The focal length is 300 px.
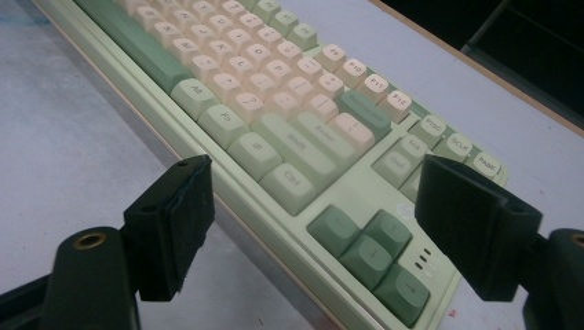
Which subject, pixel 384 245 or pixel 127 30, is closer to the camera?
pixel 384 245

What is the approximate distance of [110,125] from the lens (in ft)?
0.531

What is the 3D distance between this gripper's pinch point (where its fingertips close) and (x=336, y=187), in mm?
42

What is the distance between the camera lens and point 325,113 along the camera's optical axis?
175 millimetres

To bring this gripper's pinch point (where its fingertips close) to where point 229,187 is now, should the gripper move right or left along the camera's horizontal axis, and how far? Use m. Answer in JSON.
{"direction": "left", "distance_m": 0.038}

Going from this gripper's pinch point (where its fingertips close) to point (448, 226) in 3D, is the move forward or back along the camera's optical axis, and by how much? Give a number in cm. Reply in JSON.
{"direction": "back", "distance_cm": 2.7}

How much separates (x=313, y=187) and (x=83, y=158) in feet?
0.369

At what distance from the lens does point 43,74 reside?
0.170 m

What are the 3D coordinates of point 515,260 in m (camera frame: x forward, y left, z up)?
(0.069, -0.052, -0.022)

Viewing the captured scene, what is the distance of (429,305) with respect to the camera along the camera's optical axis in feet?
0.413

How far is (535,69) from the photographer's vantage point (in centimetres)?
132.6

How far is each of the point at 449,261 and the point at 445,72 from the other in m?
0.277

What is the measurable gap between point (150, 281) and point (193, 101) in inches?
4.17

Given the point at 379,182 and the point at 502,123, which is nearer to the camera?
the point at 379,182

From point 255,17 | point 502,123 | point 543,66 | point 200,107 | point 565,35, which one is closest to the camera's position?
point 200,107

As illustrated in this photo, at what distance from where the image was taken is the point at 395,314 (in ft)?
0.390

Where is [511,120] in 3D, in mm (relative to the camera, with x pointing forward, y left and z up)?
(318, -236, 48)

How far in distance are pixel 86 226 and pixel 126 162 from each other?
0.037m

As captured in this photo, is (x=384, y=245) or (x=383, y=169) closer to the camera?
(x=384, y=245)

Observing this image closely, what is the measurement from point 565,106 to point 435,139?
63.64 inches

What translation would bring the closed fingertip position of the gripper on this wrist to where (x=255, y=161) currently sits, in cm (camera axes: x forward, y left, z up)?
(2.8, 2.6, 0.8)

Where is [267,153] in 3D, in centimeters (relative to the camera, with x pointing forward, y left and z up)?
(14.4, 1.1, 0.6)

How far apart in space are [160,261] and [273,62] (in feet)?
0.503

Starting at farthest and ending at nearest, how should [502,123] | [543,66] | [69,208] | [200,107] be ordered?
1. [543,66]
2. [502,123]
3. [200,107]
4. [69,208]

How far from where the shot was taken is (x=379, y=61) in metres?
0.313

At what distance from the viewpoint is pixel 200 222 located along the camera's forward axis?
8.7 cm

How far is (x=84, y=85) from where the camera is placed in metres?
0.174
